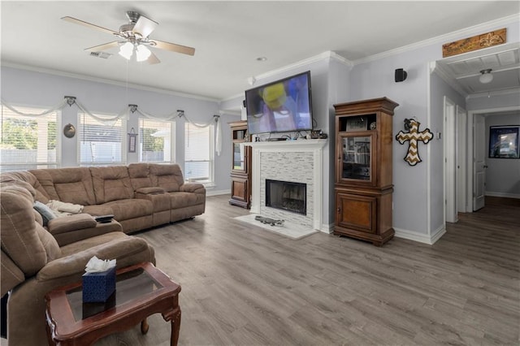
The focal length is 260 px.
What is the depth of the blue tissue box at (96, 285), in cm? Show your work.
Edges: (98, 272), (98, 303)
Real span ≈ 16.1 cm
Apparent span = 303 - 272 = 31 px
Distance from the camera = focal length × real span / apparent span = 260 × 16.1 / 31 = 135.0 cm
